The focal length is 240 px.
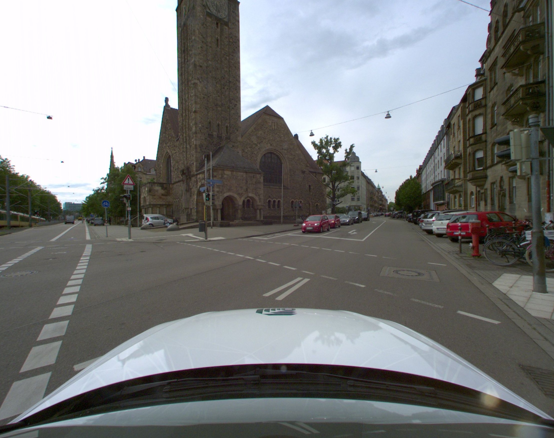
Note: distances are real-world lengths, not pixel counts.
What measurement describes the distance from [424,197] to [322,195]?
36739mm

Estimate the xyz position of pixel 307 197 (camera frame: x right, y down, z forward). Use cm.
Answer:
(587, -406, 4716)

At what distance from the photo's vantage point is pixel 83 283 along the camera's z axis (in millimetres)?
5474

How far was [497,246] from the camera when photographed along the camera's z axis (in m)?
8.36

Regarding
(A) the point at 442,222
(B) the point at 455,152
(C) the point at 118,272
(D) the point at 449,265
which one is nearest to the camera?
(C) the point at 118,272

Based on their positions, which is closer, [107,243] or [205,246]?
[205,246]

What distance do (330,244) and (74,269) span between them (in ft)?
33.7

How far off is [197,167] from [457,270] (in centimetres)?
3049

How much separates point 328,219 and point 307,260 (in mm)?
14388

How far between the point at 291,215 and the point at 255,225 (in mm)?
16136

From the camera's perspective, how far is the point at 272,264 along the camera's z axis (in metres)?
7.39

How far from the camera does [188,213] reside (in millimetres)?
33162

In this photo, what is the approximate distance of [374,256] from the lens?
8.63m

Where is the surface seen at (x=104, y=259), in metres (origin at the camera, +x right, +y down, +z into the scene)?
(-6.36, 1.45, 8.81)

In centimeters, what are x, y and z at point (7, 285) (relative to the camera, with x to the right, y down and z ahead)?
(-607, 147, 535)

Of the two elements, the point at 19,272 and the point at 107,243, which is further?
the point at 107,243

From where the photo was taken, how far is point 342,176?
68.9 meters

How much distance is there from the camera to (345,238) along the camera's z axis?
50.6ft

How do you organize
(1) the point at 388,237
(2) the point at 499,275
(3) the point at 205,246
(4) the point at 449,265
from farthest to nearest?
(1) the point at 388,237 > (3) the point at 205,246 > (4) the point at 449,265 > (2) the point at 499,275

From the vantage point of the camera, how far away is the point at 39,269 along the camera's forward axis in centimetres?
698

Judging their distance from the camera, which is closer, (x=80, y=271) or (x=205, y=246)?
(x=80, y=271)

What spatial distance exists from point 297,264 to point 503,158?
5.31 metres

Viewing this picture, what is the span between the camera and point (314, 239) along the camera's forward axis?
47.7 ft
